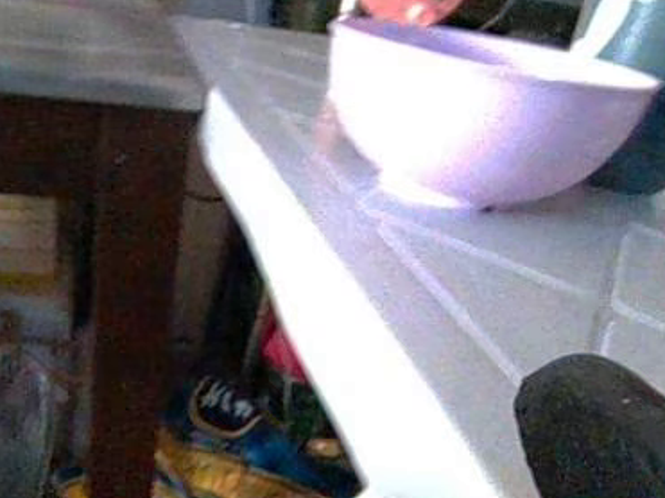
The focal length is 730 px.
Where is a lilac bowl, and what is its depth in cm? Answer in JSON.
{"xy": [484, 101], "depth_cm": 26.8}
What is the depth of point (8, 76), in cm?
43.6
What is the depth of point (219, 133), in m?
0.441
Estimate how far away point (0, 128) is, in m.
0.472
